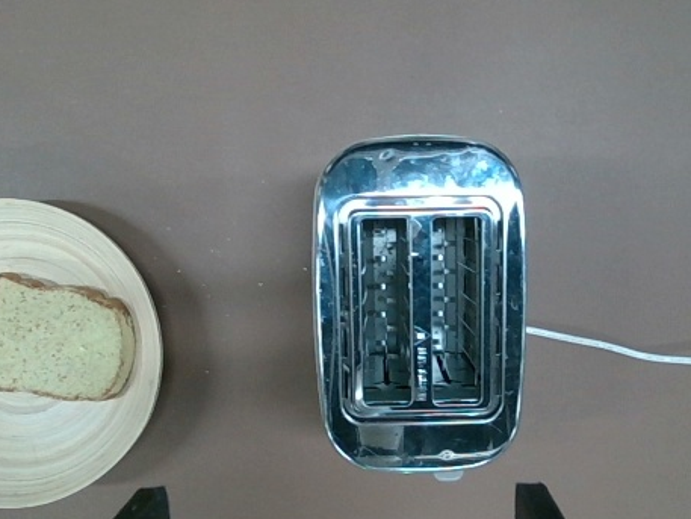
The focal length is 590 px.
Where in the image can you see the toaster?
x=418, y=303
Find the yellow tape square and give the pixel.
no yellow tape square visible
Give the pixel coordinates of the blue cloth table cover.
not in this picture
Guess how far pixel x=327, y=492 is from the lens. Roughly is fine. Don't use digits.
six hundred twenty-three millimetres
